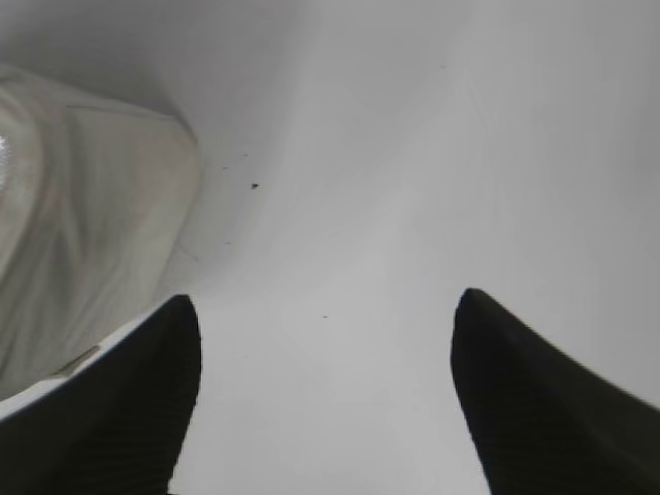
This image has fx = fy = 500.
[request] Straight-line distance, the spot at pixel (332, 442) to the spot at pixel (424, 428) in centimeters? Just the number.
[reply] 5.2
[request] Compute the depth of the spot at pixel (636, 71) in camera coordinates. Give it in centimeters. Just the number.
[reply] 25.9
[request] How far off is the spot at pixel (332, 442) from whoever took this picture in centimeters? Just the number.
[reply] 28.8
[request] I'd like the distance from the camera to the spot at pixel (344, 228). Give it in centimeters. Just the number.
[reply] 27.9
[request] Where along the depth axis is the spot at pixel (524, 178), counting from the camera in centimeters? Just the number.
[reply] 26.8
[request] Tell me if the spot at pixel (424, 428) is nearer to the camera than 22 cm.
[reply] No
